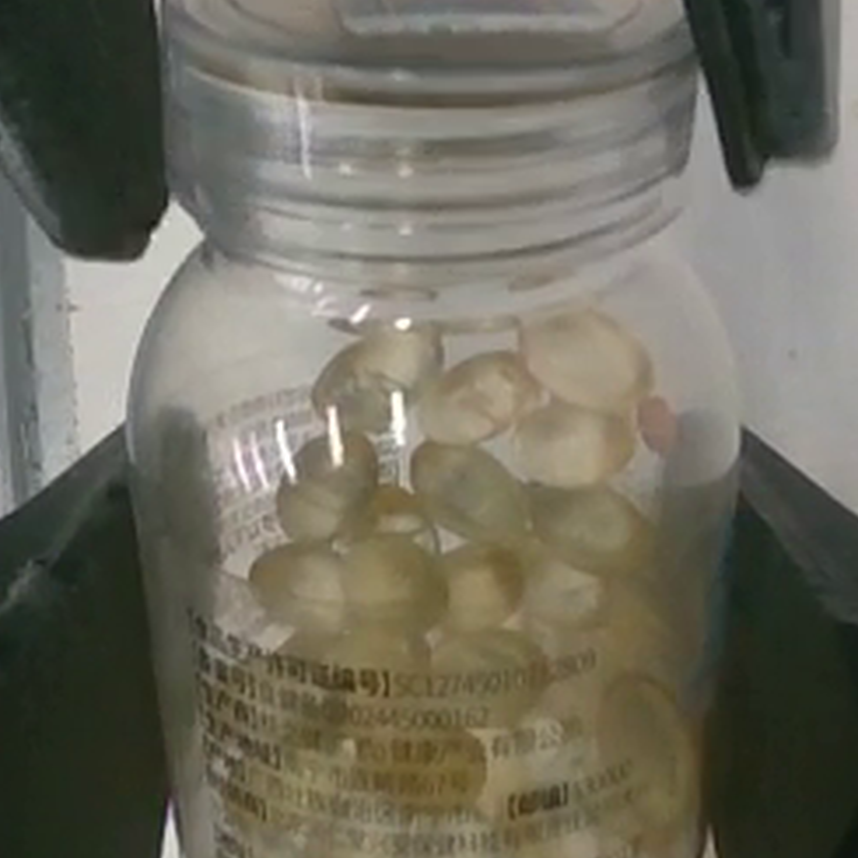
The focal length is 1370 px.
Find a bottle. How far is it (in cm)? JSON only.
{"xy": [432, 429], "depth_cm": 9.5}
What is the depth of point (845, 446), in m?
0.302
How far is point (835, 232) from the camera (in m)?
0.314
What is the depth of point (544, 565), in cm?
9.7
